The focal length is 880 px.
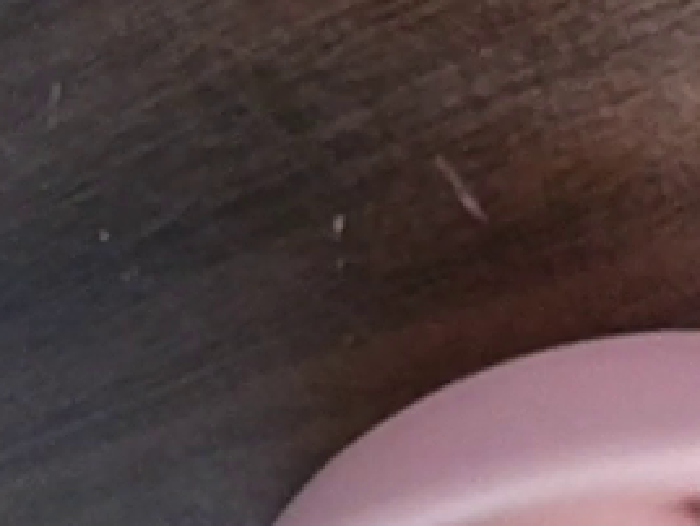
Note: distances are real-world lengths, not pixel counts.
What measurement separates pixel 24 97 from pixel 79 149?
0.035 feet

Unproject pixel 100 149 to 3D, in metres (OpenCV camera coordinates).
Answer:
(-0.031, -0.014, 0.107)

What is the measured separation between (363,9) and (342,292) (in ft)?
0.109

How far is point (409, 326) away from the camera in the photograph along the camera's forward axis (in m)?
0.103

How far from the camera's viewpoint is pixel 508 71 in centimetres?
9.4

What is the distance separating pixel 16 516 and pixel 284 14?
3.26 inches

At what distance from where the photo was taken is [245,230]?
10.4 centimetres

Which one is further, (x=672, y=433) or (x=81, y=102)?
(x=81, y=102)

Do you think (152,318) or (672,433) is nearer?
(672,433)

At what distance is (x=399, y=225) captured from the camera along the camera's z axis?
0.100 meters

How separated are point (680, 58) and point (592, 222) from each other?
0.82 inches

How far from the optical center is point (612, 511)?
0.299 feet

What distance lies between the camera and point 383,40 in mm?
96

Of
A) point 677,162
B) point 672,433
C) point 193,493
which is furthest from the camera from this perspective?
point 193,493

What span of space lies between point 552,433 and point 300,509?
36mm

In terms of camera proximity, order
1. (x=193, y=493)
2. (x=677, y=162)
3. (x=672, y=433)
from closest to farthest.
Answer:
(x=672, y=433), (x=677, y=162), (x=193, y=493)

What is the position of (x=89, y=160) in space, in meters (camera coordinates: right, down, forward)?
(-0.033, -0.013, 0.107)

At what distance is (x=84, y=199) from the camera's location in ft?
0.356

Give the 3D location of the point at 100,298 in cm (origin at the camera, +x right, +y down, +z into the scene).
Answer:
(-3.2, 0.5, 11.1)

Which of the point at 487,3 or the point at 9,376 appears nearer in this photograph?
the point at 487,3

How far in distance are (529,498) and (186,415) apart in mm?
60

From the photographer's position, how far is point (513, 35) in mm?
93

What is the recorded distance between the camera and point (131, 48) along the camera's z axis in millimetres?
103
